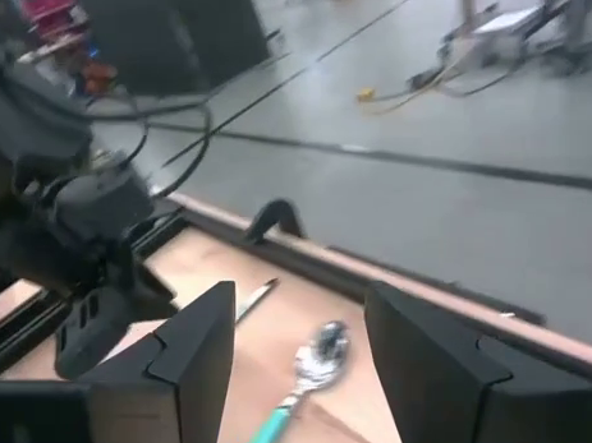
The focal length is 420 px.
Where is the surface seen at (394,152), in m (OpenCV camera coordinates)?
(0.523, -0.371, 2.293)

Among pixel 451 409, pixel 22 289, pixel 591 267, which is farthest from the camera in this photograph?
pixel 591 267

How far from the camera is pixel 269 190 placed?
7.795ft

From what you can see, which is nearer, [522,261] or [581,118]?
[522,261]

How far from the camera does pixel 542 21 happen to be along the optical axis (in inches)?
107.07

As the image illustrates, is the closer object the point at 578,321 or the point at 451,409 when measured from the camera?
the point at 451,409

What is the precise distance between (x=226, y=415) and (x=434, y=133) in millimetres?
2247

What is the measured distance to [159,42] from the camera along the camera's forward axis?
3.922 metres

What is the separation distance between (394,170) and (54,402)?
220.7 centimetres

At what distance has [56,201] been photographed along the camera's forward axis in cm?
26.1

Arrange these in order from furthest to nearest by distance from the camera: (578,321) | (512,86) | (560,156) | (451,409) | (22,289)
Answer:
(512,86), (560,156), (578,321), (22,289), (451,409)

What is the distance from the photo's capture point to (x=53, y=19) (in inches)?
162.92

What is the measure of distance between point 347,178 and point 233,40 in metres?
2.627

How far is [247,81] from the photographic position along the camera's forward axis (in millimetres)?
4187

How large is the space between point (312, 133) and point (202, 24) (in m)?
1.920

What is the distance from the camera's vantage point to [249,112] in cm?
348.7

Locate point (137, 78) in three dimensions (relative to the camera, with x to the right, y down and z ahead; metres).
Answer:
(-1.731, -1.562, 4.401)

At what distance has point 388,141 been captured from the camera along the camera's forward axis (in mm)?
2416

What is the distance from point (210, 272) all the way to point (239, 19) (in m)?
4.173

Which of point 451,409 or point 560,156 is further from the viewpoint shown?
point 560,156

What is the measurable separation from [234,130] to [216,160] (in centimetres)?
44.5

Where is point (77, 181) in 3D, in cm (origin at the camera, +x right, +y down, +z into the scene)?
(-14.8, -2.7, 27.0)

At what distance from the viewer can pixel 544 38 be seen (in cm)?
270.6
